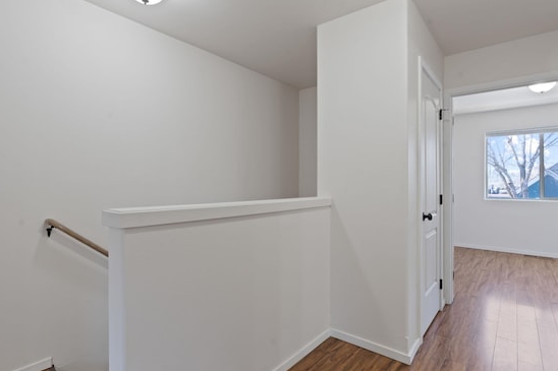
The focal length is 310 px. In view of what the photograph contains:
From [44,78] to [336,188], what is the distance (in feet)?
7.25

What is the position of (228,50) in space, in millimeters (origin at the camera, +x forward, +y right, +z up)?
(3094, -510, 1363)

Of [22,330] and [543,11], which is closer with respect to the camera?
[22,330]

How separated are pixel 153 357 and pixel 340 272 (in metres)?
1.57

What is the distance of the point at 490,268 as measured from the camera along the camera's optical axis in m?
4.59

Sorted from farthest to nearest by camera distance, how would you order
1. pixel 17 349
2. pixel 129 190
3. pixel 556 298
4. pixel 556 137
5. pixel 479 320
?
pixel 556 137 → pixel 556 298 → pixel 479 320 → pixel 129 190 → pixel 17 349

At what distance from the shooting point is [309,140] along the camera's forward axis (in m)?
4.37

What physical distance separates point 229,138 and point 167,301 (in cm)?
224

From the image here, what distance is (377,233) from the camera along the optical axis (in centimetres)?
233

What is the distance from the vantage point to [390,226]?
2.26m

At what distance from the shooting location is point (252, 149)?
12.1 ft

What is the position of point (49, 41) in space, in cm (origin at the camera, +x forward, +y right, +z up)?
(200, -153, 97)

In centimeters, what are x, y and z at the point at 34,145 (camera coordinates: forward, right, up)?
(193, -158, 26)

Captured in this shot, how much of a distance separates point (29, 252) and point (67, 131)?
0.83 m

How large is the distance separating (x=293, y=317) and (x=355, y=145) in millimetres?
1341

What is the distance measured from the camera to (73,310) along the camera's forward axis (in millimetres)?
2094

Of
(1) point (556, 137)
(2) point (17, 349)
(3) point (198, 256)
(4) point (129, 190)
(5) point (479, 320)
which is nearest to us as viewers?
(3) point (198, 256)

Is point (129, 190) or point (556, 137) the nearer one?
point (129, 190)

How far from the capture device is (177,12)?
7.78 feet

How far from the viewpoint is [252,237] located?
1.82 meters

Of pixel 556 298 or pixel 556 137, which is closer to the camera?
pixel 556 298

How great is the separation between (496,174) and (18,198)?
22.5 feet

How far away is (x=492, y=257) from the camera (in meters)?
5.26
